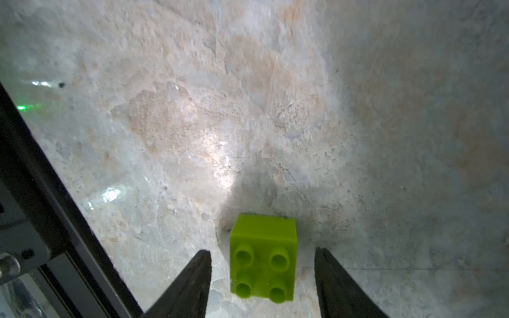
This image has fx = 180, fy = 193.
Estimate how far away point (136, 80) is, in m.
0.095
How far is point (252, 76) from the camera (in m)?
0.088
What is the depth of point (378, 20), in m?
0.077
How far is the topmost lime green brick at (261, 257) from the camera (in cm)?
8.6
